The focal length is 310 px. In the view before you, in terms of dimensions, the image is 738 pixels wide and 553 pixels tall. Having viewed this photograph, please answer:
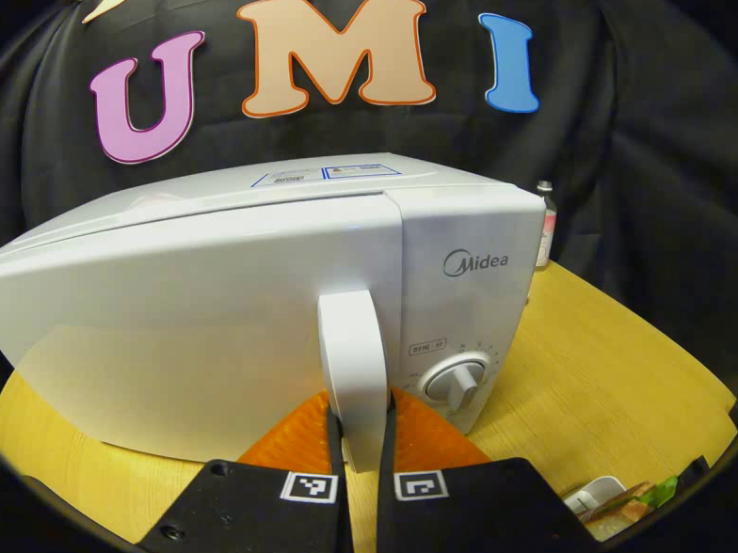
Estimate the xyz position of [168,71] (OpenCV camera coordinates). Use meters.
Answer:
(-0.372, -0.428, 0.331)

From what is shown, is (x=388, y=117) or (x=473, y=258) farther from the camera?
(x=388, y=117)

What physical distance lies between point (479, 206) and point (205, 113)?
536mm

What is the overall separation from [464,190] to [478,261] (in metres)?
0.035

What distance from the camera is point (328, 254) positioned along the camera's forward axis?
0.102m

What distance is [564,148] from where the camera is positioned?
1.727 feet

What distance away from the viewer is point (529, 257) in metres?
0.122

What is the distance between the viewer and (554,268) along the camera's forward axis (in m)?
0.516

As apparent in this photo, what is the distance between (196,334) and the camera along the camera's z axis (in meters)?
0.110

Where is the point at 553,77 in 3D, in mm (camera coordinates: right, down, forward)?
(430, -509, 439)

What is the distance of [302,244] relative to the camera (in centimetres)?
9.9

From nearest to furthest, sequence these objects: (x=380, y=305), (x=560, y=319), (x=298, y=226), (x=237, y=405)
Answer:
(x=298, y=226) → (x=380, y=305) → (x=237, y=405) → (x=560, y=319)

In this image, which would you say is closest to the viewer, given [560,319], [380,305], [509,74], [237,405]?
[380,305]

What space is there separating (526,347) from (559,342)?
53 mm

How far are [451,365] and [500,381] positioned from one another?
203 millimetres

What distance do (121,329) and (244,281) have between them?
0.074m

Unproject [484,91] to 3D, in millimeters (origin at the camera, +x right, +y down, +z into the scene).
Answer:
(234, -415, 461)

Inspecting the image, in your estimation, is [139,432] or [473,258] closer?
[473,258]

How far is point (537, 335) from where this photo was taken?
1.170 feet

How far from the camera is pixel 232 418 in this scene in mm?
146

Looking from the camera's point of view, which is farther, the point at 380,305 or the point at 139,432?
the point at 139,432

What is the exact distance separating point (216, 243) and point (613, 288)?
0.968 m

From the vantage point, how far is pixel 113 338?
10.4cm
